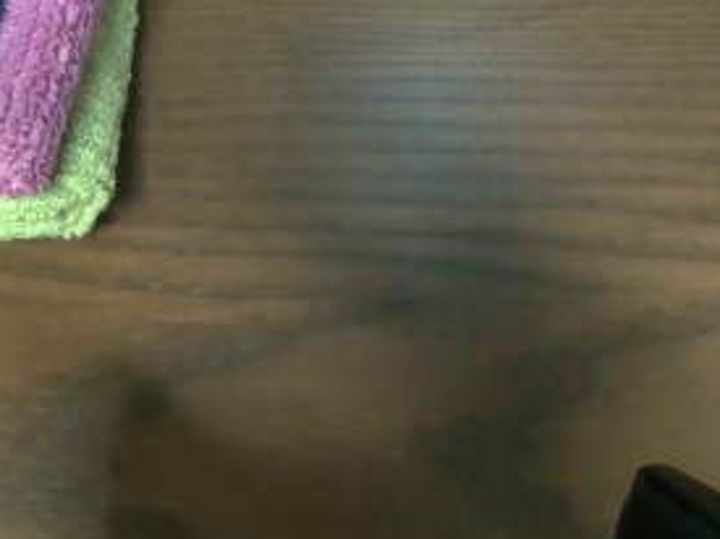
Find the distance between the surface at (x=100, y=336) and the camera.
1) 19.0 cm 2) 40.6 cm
1
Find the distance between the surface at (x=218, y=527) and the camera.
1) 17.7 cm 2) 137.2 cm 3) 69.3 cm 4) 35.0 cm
1
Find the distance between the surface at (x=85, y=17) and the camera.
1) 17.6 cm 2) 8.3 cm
1
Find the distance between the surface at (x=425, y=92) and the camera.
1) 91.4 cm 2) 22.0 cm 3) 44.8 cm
2
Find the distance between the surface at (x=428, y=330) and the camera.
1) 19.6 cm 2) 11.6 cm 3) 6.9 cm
1
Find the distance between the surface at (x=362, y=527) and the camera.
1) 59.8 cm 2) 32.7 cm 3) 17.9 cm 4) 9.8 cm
3
